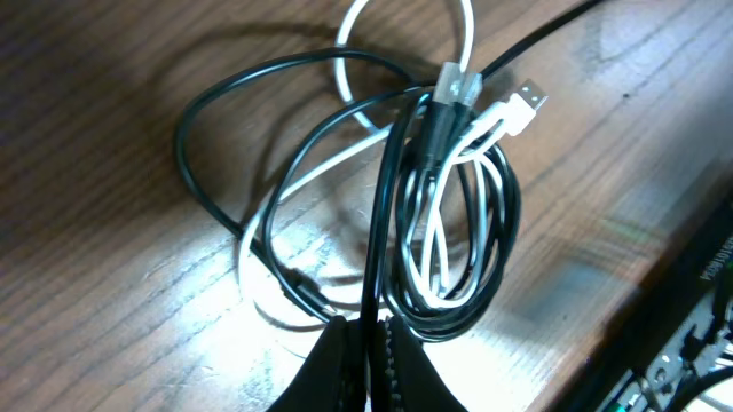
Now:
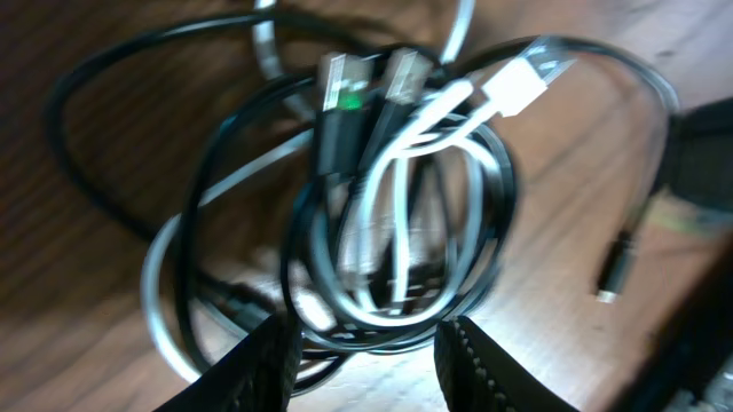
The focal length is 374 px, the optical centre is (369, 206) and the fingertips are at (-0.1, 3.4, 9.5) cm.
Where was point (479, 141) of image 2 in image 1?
[491, 158]
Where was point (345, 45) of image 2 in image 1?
[398, 76]
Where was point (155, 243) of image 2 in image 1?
[244, 236]
